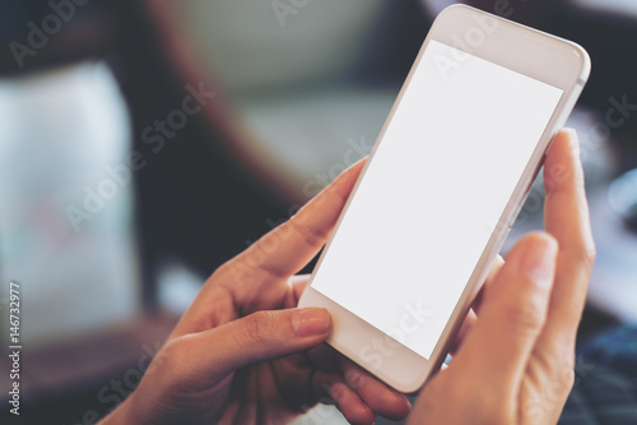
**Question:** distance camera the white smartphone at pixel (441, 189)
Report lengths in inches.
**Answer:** Estimated at 10.3 inches.

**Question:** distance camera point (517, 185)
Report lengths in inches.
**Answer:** Estimated at 9.6 inches.

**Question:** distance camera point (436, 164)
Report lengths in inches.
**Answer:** Estimated at 10.4 inches.

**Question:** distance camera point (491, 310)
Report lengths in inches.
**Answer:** Estimated at 8.3 inches.

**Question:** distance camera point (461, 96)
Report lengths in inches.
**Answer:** Estimated at 10.4 inches.

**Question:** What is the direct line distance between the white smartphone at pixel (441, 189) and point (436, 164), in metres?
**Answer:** They're about 0.010 metres apart.

